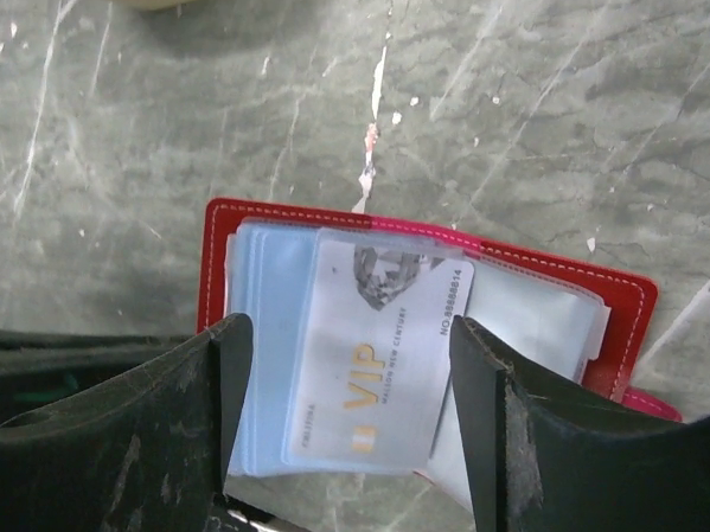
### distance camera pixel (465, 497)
Approximately 196 mm.

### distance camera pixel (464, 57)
Approximately 175 mm.

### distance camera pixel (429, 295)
Approximately 181 mm.

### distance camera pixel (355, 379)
Approximately 188 mm.

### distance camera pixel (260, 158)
Approximately 215 mm.

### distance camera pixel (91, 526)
Approximately 66 mm.

